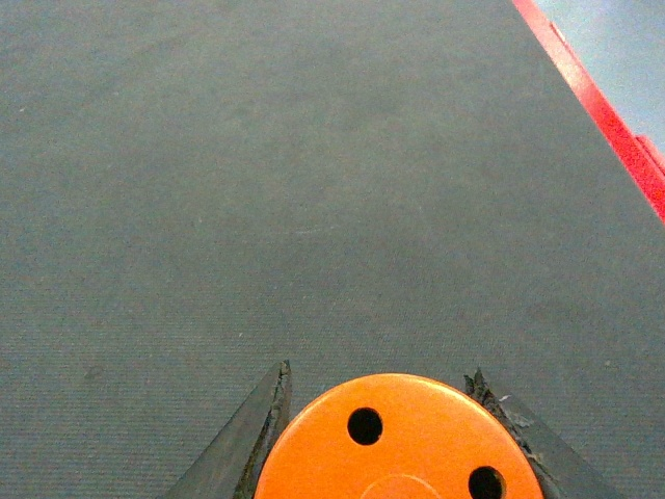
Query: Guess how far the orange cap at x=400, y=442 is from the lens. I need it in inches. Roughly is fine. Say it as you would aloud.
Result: Three inches.
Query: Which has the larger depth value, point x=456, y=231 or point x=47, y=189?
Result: Point x=47, y=189.
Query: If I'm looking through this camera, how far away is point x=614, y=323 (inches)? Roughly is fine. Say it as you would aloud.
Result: Ten inches.
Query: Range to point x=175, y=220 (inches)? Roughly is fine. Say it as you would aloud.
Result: Thirteen inches.
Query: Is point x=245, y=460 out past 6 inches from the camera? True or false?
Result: False.
